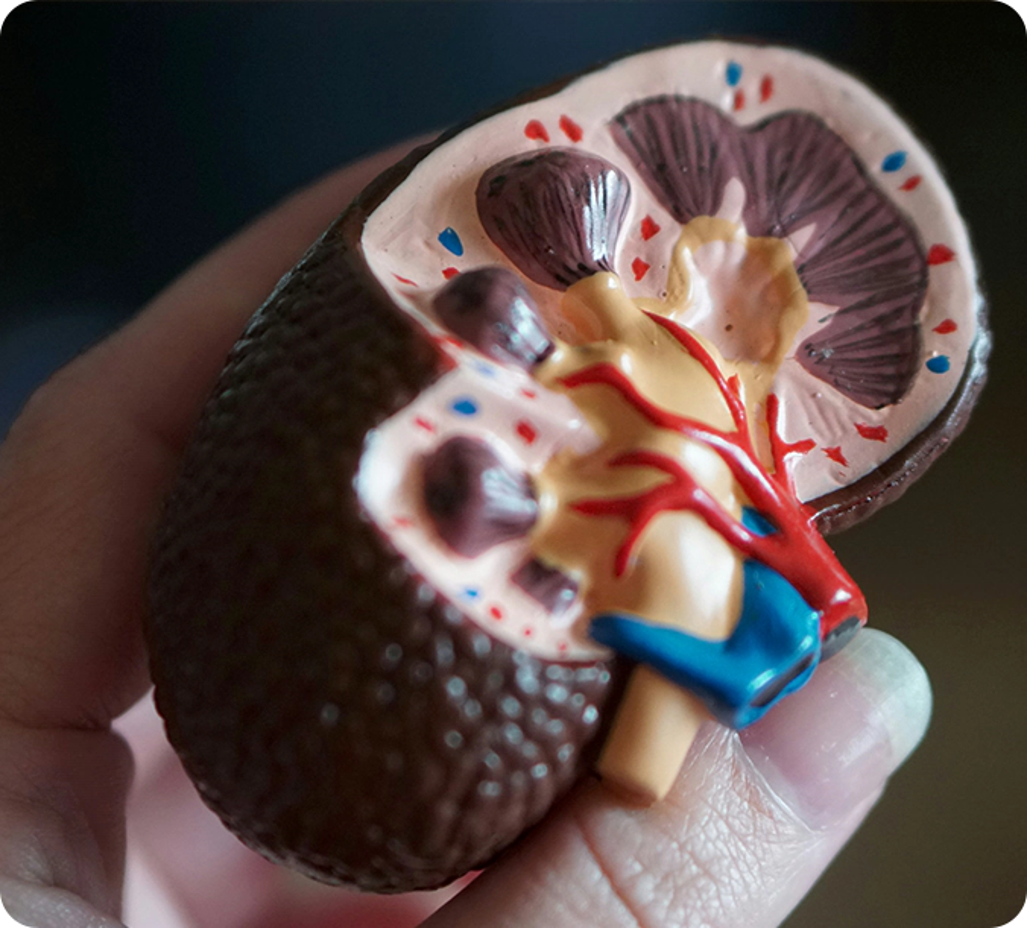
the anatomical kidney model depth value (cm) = 11.7
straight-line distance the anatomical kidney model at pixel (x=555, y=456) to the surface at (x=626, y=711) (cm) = 2.1
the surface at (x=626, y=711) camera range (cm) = 11.6
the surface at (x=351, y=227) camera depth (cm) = 12.3
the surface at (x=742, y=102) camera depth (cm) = 13.2
